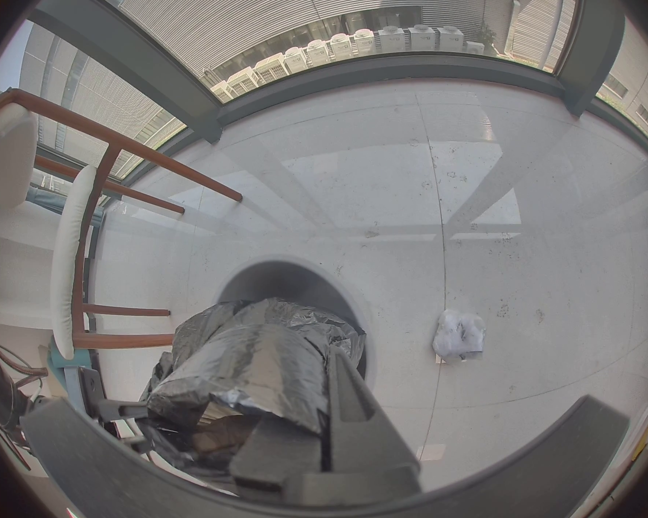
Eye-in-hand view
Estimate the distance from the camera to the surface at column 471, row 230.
0.351 m
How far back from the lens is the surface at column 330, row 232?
0.459 m
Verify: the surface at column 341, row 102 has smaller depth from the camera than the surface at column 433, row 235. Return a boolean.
false
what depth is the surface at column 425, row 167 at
0.398 m
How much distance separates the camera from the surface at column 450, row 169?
0.377 m
